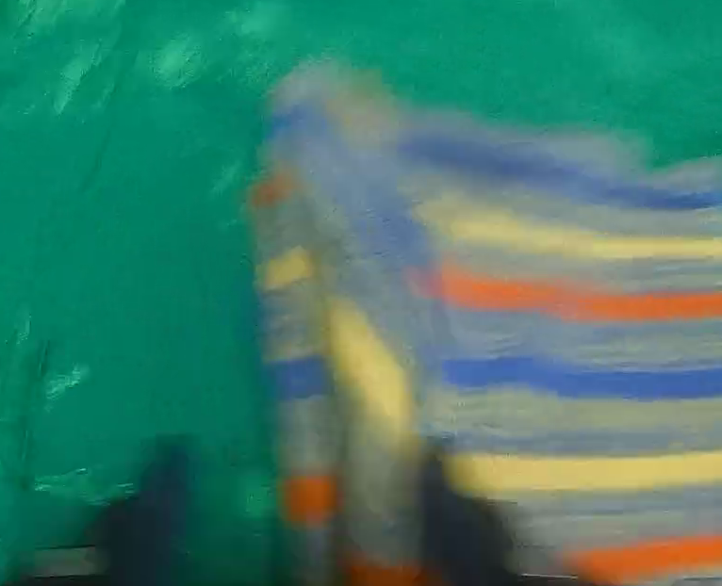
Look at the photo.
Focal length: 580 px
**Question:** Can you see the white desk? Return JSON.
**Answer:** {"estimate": false}

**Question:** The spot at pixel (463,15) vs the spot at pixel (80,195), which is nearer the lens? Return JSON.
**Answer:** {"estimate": "spot at pixel (80,195)"}

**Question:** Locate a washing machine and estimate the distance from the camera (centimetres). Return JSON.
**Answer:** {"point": null, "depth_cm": null}

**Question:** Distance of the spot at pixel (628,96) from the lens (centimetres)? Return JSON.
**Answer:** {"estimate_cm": 25.3}

